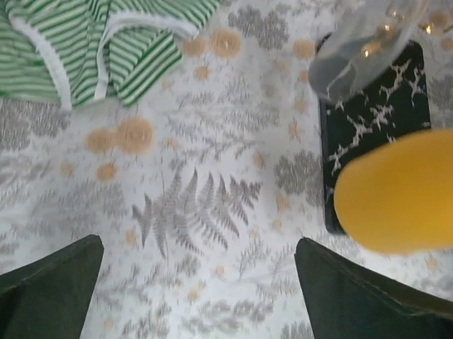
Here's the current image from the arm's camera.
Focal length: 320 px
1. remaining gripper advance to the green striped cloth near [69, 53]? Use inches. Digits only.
11.6
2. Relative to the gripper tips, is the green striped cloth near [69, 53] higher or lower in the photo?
higher
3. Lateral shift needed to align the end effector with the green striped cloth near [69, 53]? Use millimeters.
left: 152
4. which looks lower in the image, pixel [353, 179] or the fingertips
the fingertips
